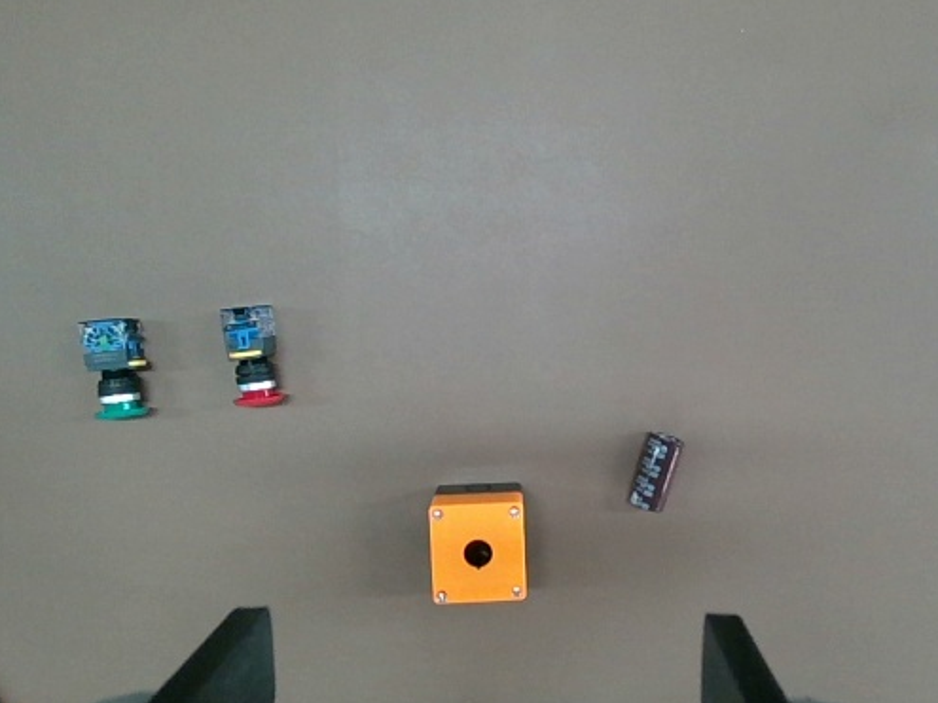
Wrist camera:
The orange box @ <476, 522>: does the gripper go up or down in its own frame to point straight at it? You'd move down.
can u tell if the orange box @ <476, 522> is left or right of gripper The answer is left.
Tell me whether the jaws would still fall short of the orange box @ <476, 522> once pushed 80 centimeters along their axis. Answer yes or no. No
